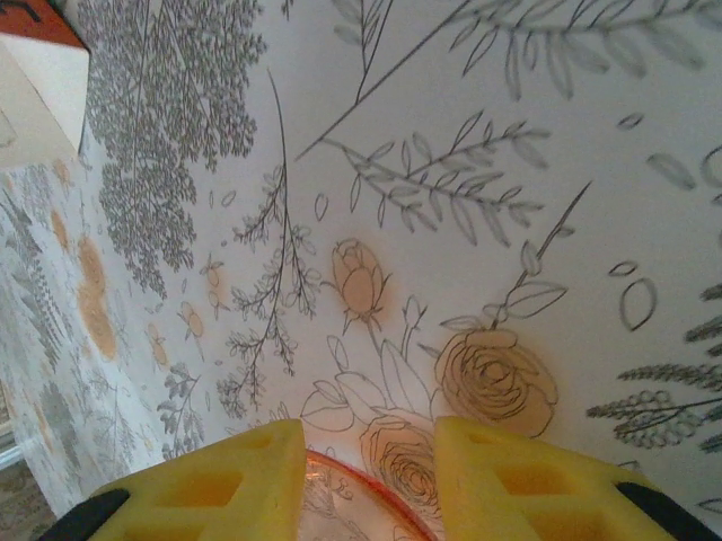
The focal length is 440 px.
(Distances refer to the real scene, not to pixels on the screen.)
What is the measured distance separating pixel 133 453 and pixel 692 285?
1.059 feet

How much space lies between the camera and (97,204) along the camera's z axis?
0.200 m

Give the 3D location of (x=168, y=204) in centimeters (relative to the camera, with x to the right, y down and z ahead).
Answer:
(-7.0, -2.4, 15.8)

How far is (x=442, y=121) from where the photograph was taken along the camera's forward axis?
82 mm

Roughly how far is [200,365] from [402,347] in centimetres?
10.9

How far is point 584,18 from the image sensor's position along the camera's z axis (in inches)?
2.50

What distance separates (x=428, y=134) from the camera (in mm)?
85

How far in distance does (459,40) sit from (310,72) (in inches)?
1.46

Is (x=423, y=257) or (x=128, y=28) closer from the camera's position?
(x=423, y=257)

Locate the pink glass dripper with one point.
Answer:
(350, 502)

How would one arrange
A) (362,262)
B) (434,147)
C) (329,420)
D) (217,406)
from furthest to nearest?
(217,406)
(329,420)
(362,262)
(434,147)

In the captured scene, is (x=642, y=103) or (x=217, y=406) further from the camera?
(x=217, y=406)

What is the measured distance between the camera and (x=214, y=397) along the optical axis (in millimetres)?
182

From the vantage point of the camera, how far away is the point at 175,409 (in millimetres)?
214

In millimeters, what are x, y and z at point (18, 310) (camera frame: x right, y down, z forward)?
(-306, 36, 386)

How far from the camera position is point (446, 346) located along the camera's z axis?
9.7cm

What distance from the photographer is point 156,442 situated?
9.81 inches

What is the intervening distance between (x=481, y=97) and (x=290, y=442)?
0.070 m
